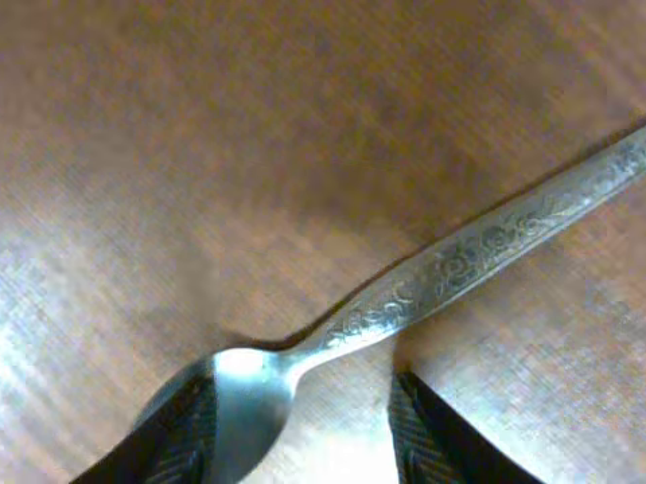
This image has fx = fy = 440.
How far must the fingertips go to be at the metal utensil handle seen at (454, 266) (inches)? Answer in a sentence.
Measured from the fingertips, the metal utensil handle is 1.8 inches away.
